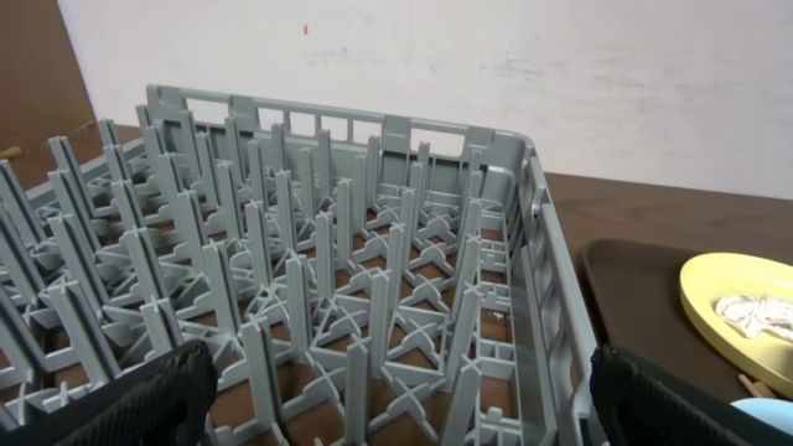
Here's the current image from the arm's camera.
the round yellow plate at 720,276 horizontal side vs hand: right
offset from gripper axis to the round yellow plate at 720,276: right 319 millimeters, then down 150 millimeters
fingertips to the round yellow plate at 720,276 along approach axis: 262 millimeters
